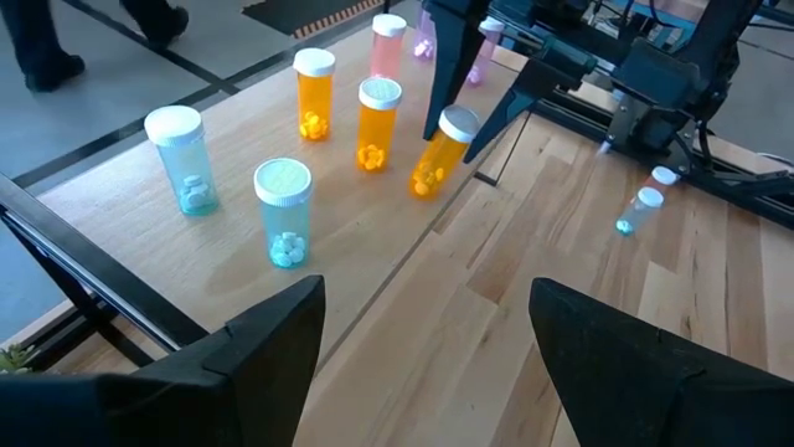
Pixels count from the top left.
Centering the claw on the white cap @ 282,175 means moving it 6.6 centimeters to the left and 1.3 centimeters up.
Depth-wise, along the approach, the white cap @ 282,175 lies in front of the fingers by 9.1 centimeters.
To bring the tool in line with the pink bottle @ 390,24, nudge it left.
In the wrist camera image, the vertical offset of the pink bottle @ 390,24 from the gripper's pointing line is 9.9 centimeters up.
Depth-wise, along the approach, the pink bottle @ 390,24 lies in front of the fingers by 26.1 centimeters.
